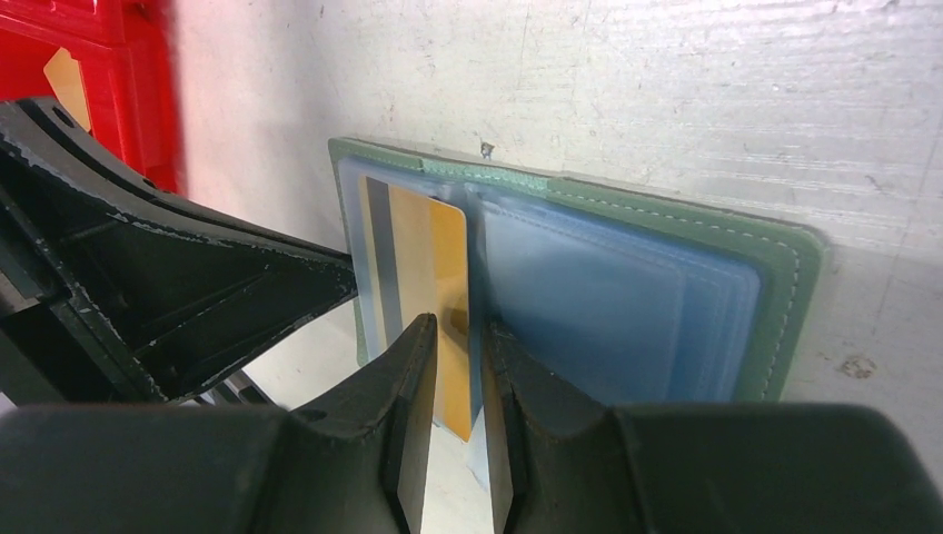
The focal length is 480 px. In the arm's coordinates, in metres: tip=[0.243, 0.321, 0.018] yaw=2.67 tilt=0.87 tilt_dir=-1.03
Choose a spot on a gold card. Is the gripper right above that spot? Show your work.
Gold card: at (414, 227)
Spot straight below the gripper: (463, 322)
Gap right in the picture ≈ -0.023 m
Gap up in the picture ≈ 0.025 m
Picture right, in the arm's axes = (cos(yaw), sin(yaw)) = (cos(2.67), sin(2.67)) = (-0.891, 0.454)
Picture up, in the arm's axes = (-sin(yaw), cos(yaw)) = (-0.454, -0.891)
Move = gap right · picture right + gap up · picture up = -0.023 · (-0.891, 0.454) + 0.025 · (-0.454, -0.891) = (0.009, -0.033) m
Target = tip + move = (0.243, 0.321) + (0.009, -0.033) = (0.252, 0.288) m
Distance to move = √(0.009² + (-0.033)²) = 0.034 m
Lined up (within 0.02 m)? 0.034 ≥ 0.02, so no
